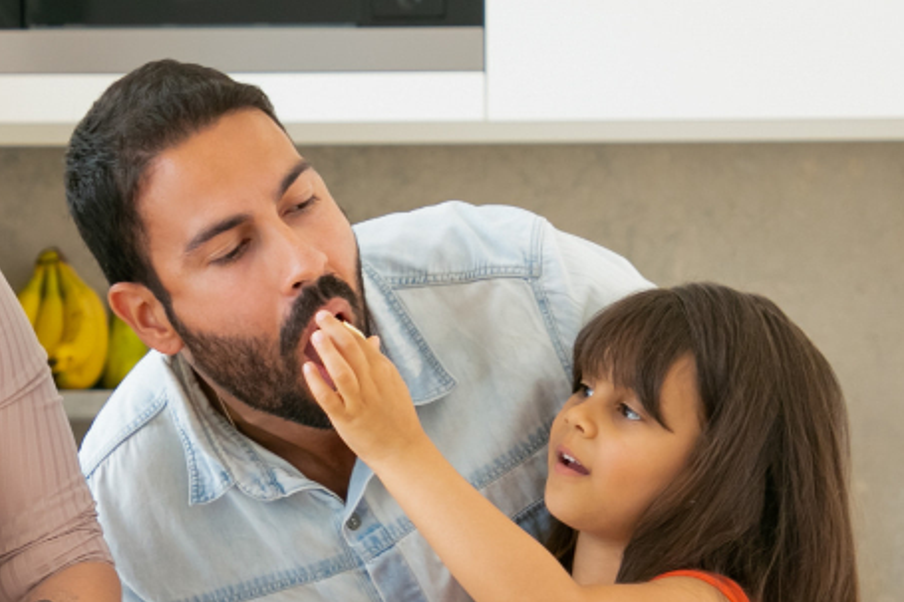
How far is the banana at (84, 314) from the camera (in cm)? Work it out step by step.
Opposite edges: (68, 262), (65, 389)
True span ≈ 19.7 cm
Apparent span = sqrt((68 - 65)^2 + (389 - 262)^2) = 127 px
Focal length ≈ 1690 px
Depth = focal length * true span / apparent span = 1690 * 19.7 / 127 = 262.1 cm
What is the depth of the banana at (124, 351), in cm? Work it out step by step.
Opposite edges: (120, 318), (109, 388)
True span ≈ 11.1 cm
Apparent span = sqrt((120 - 109)^2 + (388 - 318)^2) = 71 px
Depth = focal length * true span / apparent span = 1690 * 11.1 / 71 = 264.2 cm
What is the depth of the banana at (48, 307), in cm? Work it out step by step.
Opposite edges: (56, 251), (50, 363)
True span ≈ 17.7 cm
Apparent span = sqrt((56 - 50)^2 + (363 - 251)^2) = 112 px
Depth = focal length * true span / apparent span = 1690 * 17.7 / 112 = 267.1 cm
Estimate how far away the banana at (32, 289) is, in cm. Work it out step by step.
Opposite edges: (41, 263), (28, 323)
True span ≈ 9.7 cm
Apparent span = sqrt((41 - 28)^2 + (323 - 263)^2) = 61 px
Depth = focal length * true span / apparent span = 1690 * 9.7 / 61 = 268.7 cm
